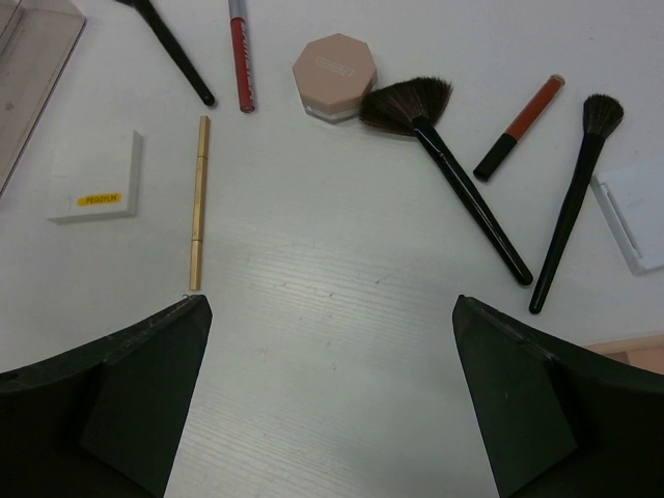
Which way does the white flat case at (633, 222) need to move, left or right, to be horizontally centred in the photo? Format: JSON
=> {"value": "left"}
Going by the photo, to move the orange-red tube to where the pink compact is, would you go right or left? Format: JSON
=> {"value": "left"}
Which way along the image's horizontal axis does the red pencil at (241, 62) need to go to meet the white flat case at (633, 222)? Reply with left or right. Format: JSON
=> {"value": "right"}
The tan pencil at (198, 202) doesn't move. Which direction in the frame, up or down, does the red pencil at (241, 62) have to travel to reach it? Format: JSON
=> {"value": "down"}
